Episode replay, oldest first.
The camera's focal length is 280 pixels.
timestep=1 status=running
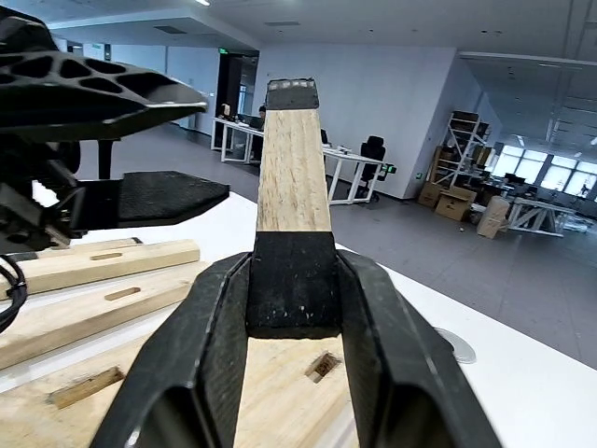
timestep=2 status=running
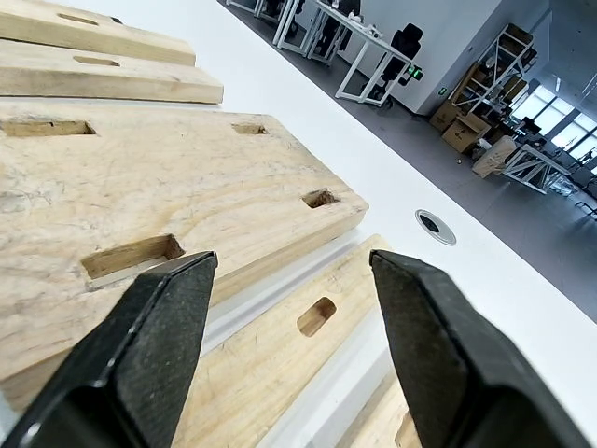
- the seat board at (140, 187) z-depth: 5.5 in
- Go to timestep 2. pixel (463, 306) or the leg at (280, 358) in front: pixel (463, 306)
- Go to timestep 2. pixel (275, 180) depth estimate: 7.9 in
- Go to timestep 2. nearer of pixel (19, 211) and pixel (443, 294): pixel (443, 294)
